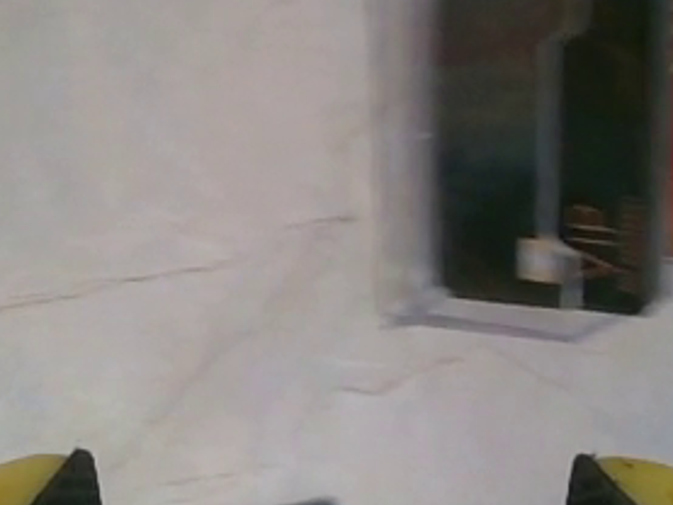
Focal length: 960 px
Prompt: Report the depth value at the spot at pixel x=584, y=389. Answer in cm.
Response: 36 cm, roughly.

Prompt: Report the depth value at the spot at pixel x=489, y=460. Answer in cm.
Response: 32 cm, roughly.

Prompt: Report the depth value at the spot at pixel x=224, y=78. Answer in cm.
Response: 20 cm, roughly.

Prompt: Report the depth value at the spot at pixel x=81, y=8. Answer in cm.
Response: 17 cm, roughly.

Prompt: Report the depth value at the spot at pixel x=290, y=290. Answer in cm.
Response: 23 cm, roughly.

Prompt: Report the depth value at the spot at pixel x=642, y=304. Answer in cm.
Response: 24 cm, roughly.

